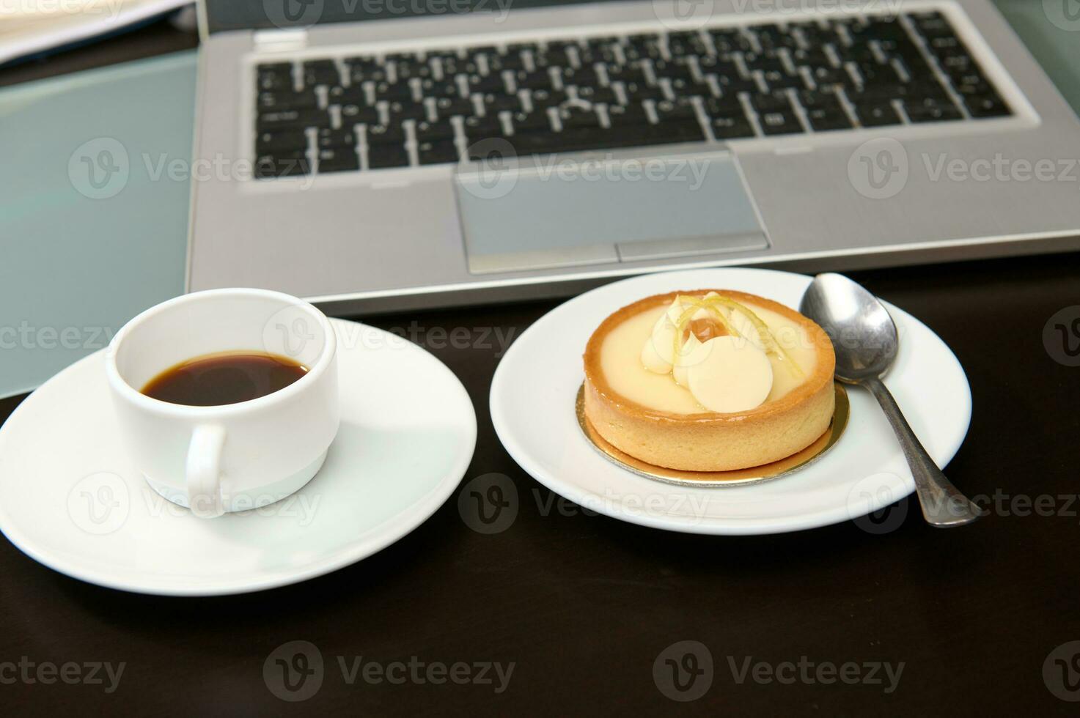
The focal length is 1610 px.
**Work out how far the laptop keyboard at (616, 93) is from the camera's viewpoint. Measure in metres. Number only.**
0.672

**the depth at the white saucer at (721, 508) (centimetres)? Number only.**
46.9

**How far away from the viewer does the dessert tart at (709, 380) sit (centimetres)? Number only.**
48.7

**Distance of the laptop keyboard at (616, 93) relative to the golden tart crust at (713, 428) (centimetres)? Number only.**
23.5

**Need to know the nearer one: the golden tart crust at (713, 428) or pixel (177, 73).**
golden tart crust at (713, 428)

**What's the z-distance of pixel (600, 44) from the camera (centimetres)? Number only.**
71.0

